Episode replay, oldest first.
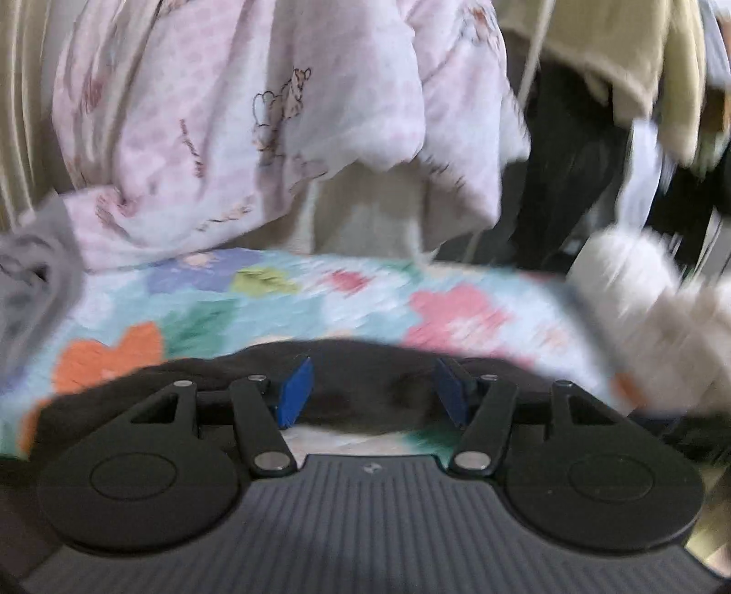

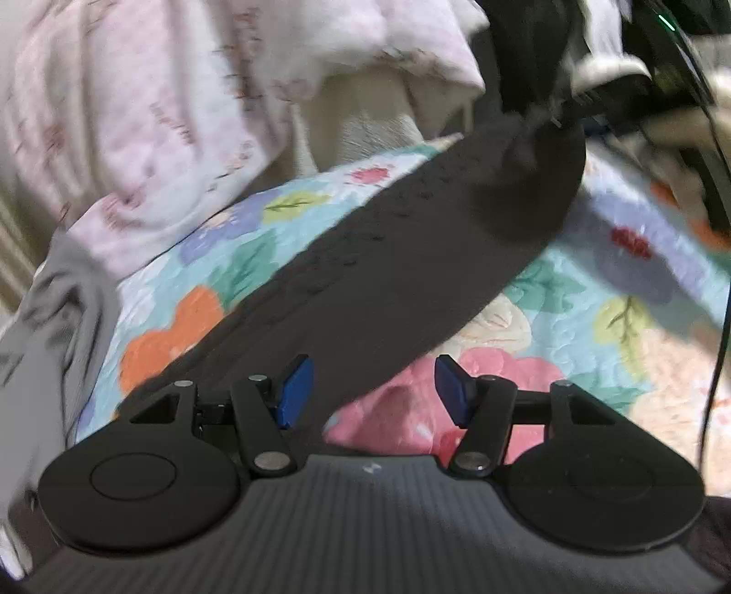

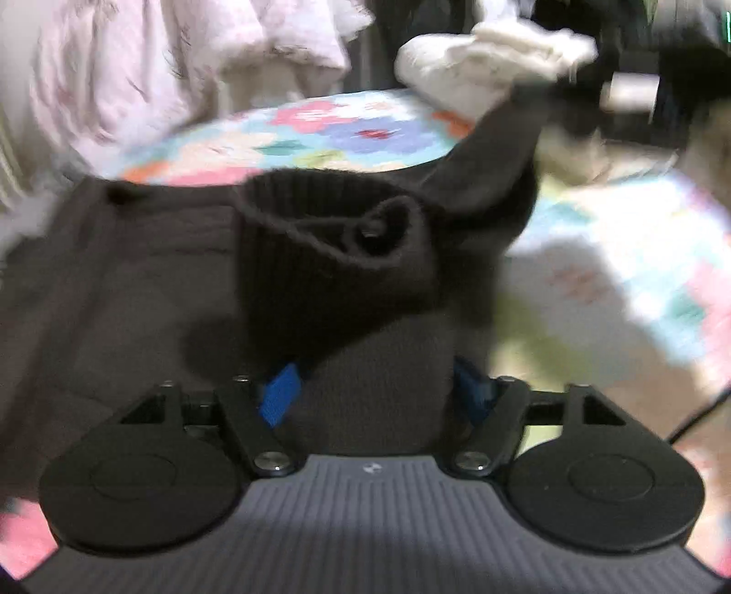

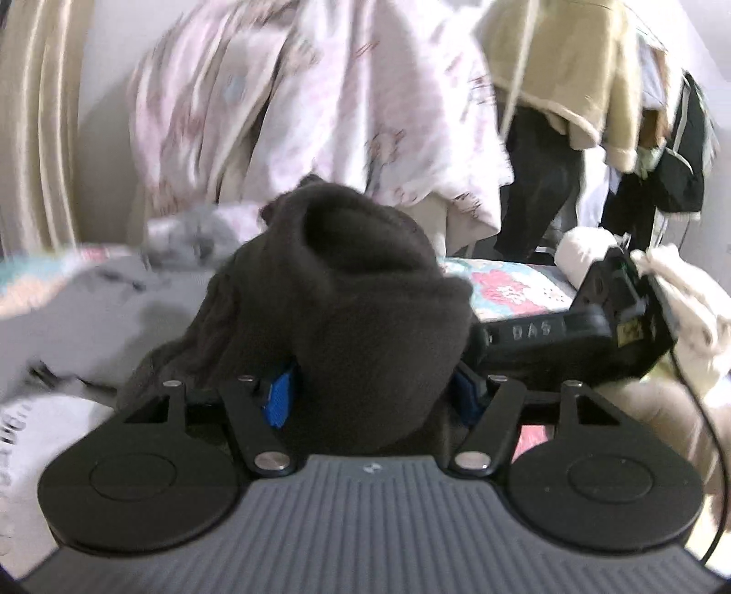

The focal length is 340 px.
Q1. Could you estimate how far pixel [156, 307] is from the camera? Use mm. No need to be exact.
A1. 285 mm

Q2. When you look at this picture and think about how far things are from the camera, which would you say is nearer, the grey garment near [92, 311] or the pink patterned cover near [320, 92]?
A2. the grey garment

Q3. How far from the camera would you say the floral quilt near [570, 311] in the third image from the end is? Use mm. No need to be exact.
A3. 212 mm

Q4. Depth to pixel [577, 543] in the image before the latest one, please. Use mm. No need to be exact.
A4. 34 mm

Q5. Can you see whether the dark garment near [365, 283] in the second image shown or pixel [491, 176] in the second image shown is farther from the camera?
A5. pixel [491, 176] in the second image shown

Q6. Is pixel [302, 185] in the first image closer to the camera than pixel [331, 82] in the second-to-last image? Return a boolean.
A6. true

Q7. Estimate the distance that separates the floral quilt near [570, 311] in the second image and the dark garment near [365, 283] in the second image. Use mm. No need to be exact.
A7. 147 mm

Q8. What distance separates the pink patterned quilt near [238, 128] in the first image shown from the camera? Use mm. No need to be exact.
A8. 346 mm

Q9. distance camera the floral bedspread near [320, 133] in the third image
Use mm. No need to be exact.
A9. 462 mm

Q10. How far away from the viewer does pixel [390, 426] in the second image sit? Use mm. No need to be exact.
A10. 176 mm

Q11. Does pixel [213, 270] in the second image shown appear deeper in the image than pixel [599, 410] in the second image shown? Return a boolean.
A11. true

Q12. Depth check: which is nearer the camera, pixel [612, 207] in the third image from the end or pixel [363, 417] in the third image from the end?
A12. pixel [363, 417] in the third image from the end

